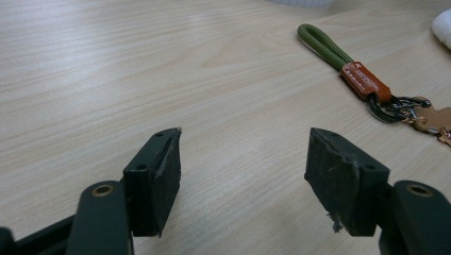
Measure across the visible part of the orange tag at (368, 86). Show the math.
Actual span ≈ 4.1 cm
Edges: (344, 65), (385, 101)
Span in the image = sqrt((385 - 344)^2 + (101 - 65)^2) = 55 px
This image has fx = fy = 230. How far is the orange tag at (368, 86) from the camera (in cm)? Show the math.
Depth = focal length * actual span / span in the image = 230 * 4.1 / 55 = 17.1 cm
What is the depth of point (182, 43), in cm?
18.8
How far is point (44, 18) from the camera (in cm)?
17.9
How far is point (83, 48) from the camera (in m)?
0.165
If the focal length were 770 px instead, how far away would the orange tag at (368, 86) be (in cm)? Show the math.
Depth = focal length * actual span / span in the image = 770 * 4.1 / 55 = 57.4 cm
